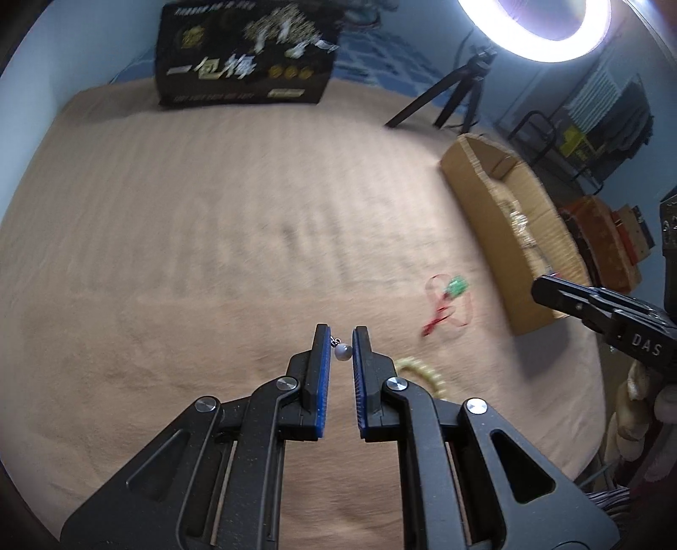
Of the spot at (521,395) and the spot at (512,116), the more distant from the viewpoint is the spot at (512,116).
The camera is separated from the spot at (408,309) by 21.2 centimetres.
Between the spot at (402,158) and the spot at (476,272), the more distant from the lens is the spot at (402,158).
